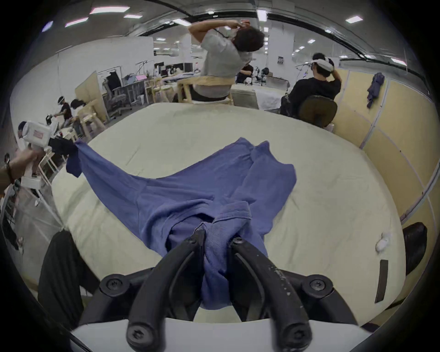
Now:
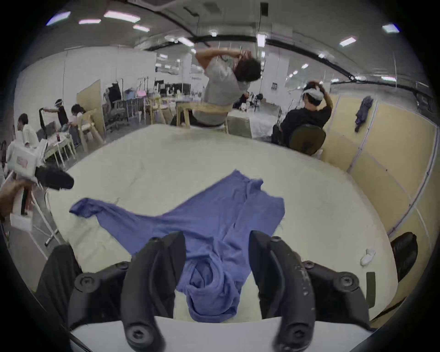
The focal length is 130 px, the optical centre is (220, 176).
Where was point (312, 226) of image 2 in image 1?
[326, 198]
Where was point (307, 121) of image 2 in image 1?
[317, 91]
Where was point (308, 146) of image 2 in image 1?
[319, 117]
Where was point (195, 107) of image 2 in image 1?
[195, 81]
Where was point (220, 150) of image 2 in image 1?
[223, 120]
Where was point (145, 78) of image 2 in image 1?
[144, 63]
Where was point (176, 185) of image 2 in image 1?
[175, 156]
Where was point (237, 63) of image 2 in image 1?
[236, 33]
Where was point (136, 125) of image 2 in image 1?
[138, 107]
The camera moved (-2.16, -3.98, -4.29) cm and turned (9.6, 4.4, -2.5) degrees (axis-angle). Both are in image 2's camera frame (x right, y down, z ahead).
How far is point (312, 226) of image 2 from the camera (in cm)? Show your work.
Same point in image 1: (326, 198)
Lens distortion: too large to triangulate
Estimated depth ~ 36.3 cm
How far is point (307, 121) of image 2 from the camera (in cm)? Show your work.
Same point in image 1: (317, 91)
Lens distortion: too large to triangulate
Estimated depth ~ 96.7 cm
